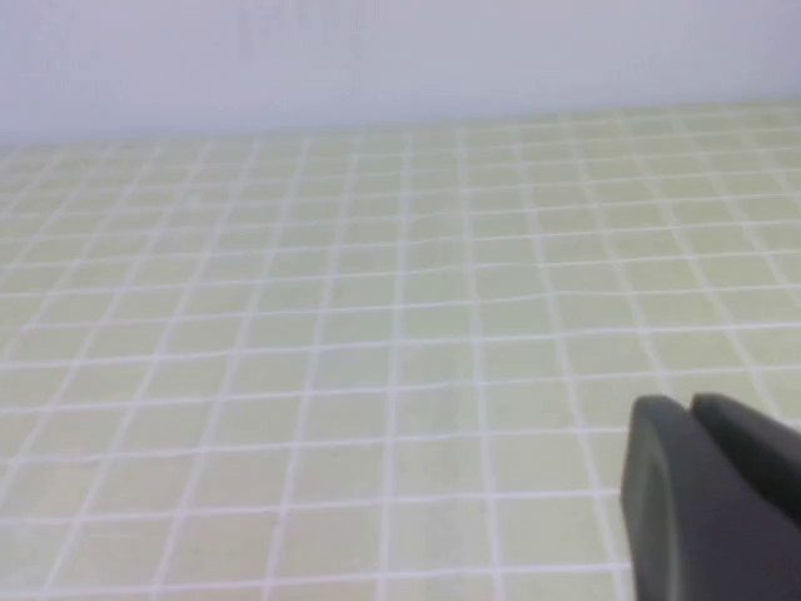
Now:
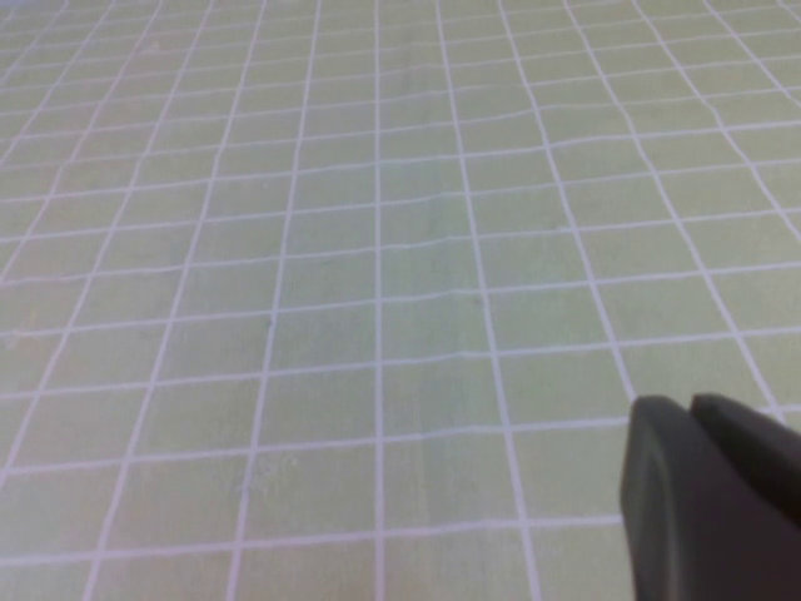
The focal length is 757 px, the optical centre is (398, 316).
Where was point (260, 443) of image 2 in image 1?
out of view
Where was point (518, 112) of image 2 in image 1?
[539, 298]
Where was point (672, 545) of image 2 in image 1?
on the gripper
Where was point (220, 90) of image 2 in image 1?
[253, 253]
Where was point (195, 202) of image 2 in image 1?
[219, 377]
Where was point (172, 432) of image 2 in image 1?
out of view
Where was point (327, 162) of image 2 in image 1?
[350, 340]
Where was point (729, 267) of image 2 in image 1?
hidden
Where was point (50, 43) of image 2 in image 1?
[94, 187]
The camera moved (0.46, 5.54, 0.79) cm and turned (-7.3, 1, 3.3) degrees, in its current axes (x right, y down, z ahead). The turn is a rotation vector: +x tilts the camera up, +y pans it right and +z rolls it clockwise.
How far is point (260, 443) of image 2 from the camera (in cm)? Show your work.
In image 1: out of view, so can't triangulate
Estimated depth ≈ 31.4 cm
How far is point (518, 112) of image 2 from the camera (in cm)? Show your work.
In image 1: (539, 298)
Lens distortion: small
With the camera's turn undone = (539, 298) rotated by (7.3, -1, -3.3) degrees = (523, 193)
Disparity in y = 193 - 112 = 81 px
Pixels from centre = 193 - 316 = -123 px
Depth = (focal length * move down - pixels from centre * move ahead) / disparity = (757 * 5.54 - (-123) * 0.79) / 81 = (4193.78 - (-97.17)) / 81 = 4290.95 / 81 = 53.0 cm
